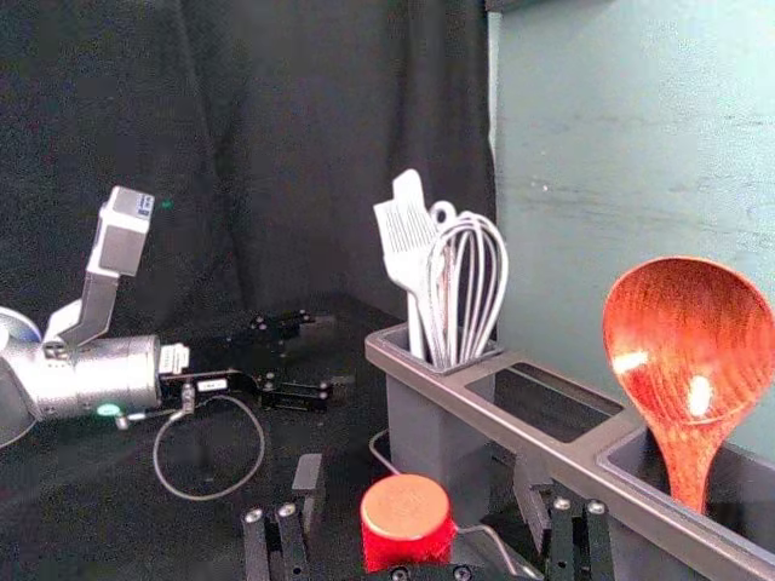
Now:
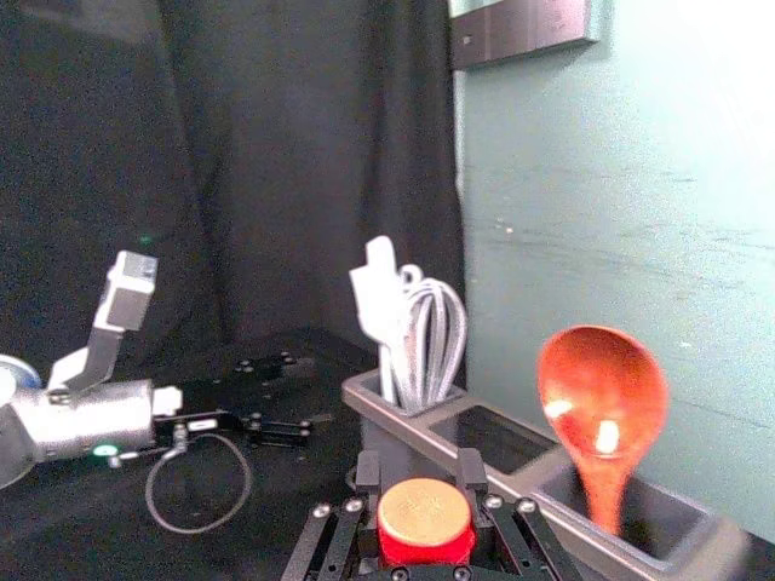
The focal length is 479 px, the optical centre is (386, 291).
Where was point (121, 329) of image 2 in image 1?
[116, 275]
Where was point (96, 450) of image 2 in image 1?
[99, 410]
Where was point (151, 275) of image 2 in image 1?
[149, 213]
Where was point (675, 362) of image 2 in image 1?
hidden
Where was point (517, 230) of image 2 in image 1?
[554, 188]
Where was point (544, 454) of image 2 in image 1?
[609, 419]
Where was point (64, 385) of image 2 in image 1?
[59, 337]
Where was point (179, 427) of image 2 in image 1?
[187, 387]
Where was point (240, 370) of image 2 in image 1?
[254, 328]
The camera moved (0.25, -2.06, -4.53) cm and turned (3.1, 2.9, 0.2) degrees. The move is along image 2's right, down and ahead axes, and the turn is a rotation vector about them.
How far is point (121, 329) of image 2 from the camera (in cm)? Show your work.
Same point in image 1: (116, 275)
Lens distortion: small
With the camera's turn undone = (116, 275) rotated by (-3.1, -2.9, -0.2) degrees = (83, 302)
Shift in x = 83 - 121 = -38 px
Pixels from centre = 83 - 386 = -303 px
Depth = (focal length * move right - pixels from centre * move ahead) / shift = (479 * 0.25 - (-303) * (-4.53)) / (-38) = (119.75 - 1372.59) / (-38) = -1252.84 / (-38) = 33.0 cm
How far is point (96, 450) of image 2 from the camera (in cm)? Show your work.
Same point in image 1: (99, 410)
Lens distortion: small
With the camera's turn undone = (99, 410) rotated by (-3.1, -2.9, -0.2) degrees = (61, 443)
Shift in x = 61 - 96 = -35 px
Pixels from centre = 61 - 386 = -325 px
Depth = (focal length * move right - pixels from centre * move ahead) / shift = (479 * 0.25 - (-325) * (-4.53)) / (-35) = (119.75 - 1472.25) / (-35) = -1352.5 / (-35) = 38.6 cm
